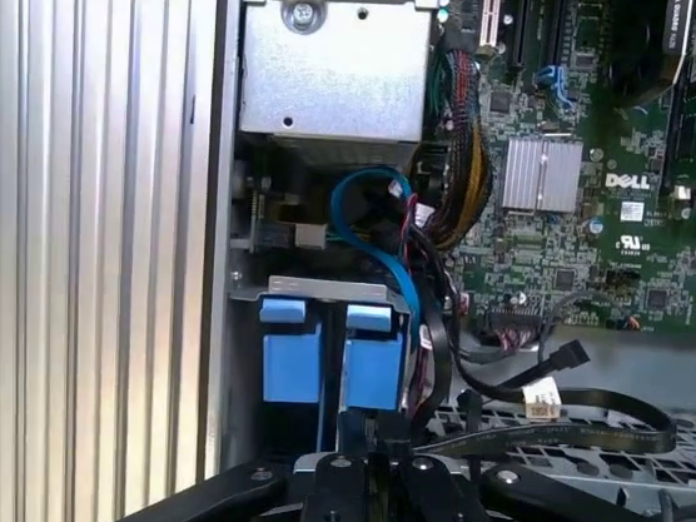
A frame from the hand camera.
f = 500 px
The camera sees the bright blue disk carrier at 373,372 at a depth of 186 mm.
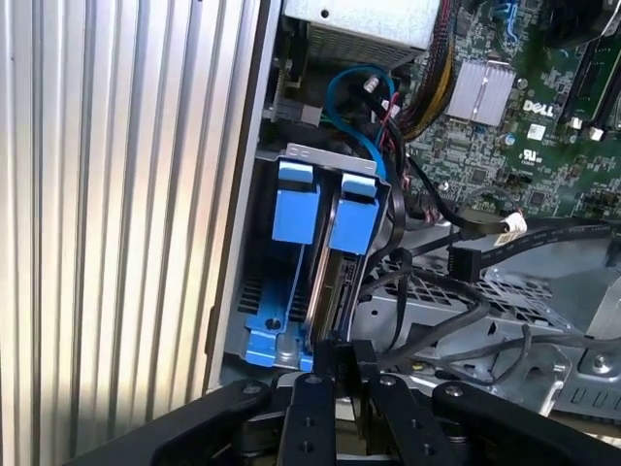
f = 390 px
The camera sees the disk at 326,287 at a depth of 210 mm.
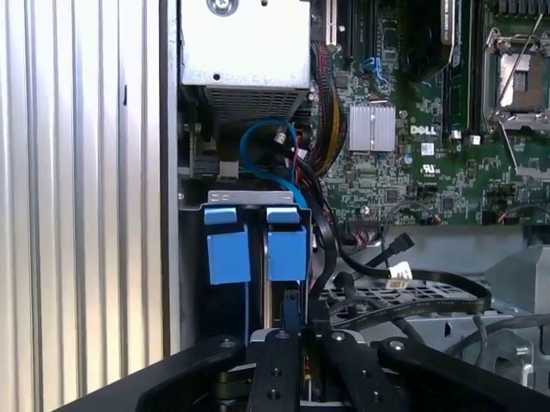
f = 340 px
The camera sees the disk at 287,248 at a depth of 179 mm.
